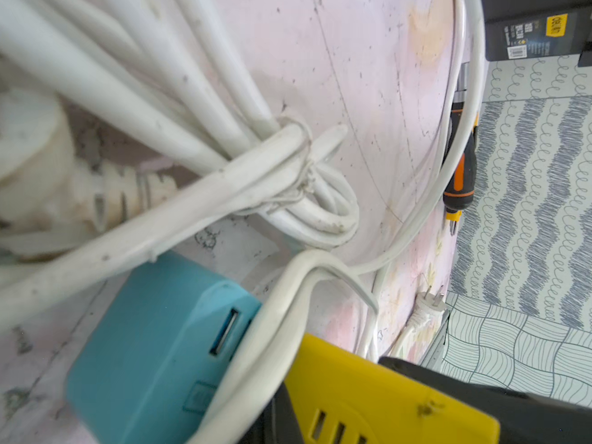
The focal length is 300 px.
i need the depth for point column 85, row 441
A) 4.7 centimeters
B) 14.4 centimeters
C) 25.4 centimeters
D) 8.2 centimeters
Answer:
D) 8.2 centimeters
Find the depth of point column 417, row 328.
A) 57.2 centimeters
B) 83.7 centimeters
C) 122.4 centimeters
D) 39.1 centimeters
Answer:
D) 39.1 centimeters
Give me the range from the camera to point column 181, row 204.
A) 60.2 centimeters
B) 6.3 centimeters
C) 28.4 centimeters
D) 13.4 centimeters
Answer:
B) 6.3 centimeters
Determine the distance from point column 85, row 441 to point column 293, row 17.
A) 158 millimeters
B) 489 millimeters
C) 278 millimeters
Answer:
A) 158 millimeters
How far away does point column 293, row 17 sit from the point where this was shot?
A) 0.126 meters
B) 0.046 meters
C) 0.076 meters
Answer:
A) 0.126 meters
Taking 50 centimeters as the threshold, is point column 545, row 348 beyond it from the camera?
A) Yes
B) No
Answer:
A) Yes
